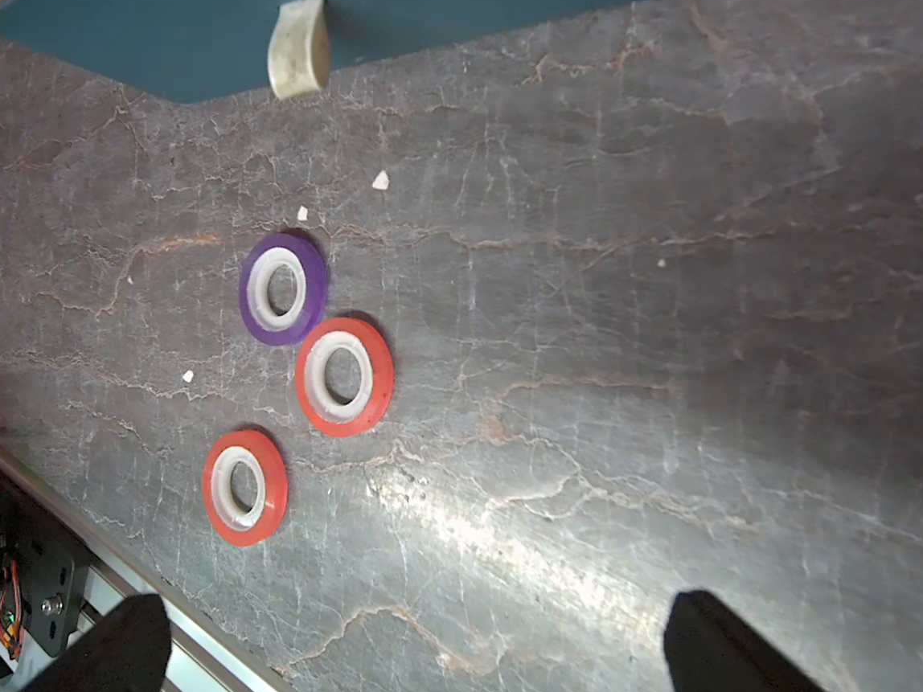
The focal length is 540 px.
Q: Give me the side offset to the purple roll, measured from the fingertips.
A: left: 0.060 meters
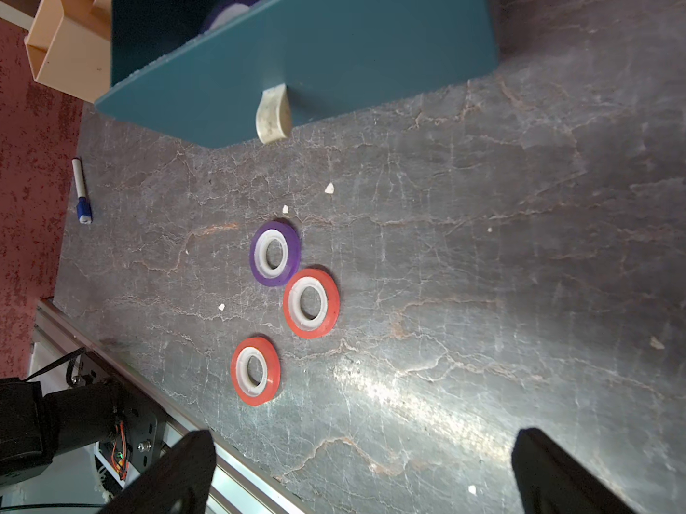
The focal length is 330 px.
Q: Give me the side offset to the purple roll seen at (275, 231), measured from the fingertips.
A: left: 0.074 meters
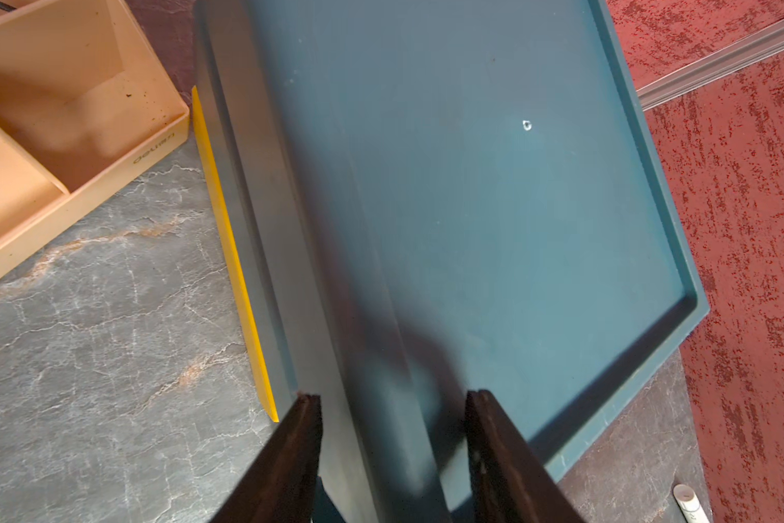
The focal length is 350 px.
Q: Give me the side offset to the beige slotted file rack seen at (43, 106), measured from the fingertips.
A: left: 0.226 meters
